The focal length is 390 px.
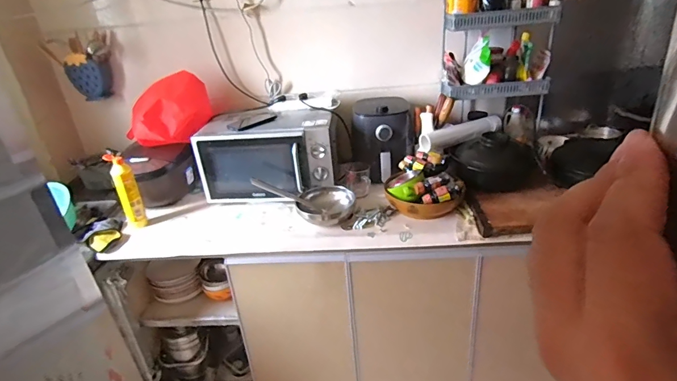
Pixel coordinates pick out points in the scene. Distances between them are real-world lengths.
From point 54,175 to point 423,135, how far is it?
1.332 m

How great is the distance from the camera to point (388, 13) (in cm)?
141.1

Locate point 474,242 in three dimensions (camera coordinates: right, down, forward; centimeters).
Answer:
(37.0, 14.1, 107.3)

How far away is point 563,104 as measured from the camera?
150.9 centimetres

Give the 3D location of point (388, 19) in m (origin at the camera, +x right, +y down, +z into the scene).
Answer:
(0.179, -0.618, 1.424)

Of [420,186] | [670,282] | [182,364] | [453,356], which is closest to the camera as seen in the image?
[670,282]

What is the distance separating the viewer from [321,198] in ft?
4.049

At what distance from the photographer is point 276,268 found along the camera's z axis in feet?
4.316

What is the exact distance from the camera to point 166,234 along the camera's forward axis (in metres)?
1.232

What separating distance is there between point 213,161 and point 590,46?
4.452 ft

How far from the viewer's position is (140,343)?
1.342 metres

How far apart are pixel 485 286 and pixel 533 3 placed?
85.7 cm

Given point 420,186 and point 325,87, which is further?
point 325,87

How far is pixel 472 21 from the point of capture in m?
1.190

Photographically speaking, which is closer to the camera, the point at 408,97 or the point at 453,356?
the point at 453,356

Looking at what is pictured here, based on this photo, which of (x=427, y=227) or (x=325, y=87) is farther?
(x=325, y=87)

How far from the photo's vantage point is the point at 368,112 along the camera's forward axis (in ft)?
4.242

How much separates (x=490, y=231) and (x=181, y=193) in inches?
39.77

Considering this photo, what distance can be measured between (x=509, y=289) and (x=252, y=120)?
3.180ft

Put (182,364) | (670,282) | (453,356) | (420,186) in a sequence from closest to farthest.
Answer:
(670,282) → (420,186) → (453,356) → (182,364)

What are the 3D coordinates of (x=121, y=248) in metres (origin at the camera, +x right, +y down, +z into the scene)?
(-0.644, 0.172, 1.170)

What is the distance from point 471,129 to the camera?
1293 millimetres

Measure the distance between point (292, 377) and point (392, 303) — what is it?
1.445ft
